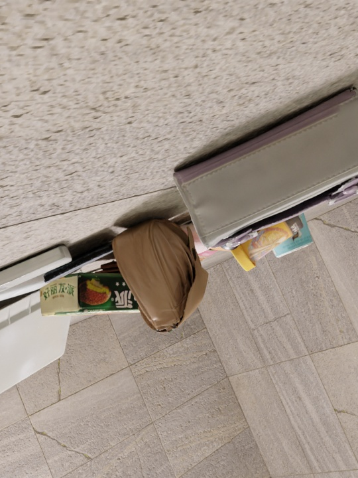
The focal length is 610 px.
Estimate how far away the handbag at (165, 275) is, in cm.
84.3
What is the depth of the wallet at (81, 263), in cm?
84.0
